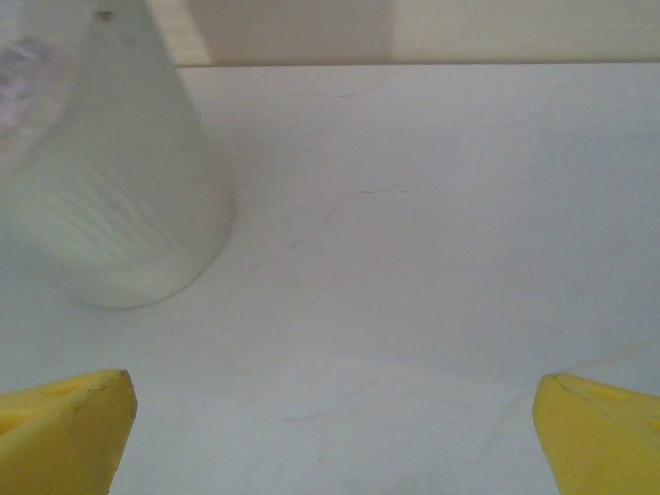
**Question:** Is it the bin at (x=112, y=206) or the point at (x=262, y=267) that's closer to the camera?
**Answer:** bin at (x=112, y=206)

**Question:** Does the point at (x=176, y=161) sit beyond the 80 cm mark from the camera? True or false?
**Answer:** false

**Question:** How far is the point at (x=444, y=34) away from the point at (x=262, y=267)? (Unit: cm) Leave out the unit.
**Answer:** 38.5

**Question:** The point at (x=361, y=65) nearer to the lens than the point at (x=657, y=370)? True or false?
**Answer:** false

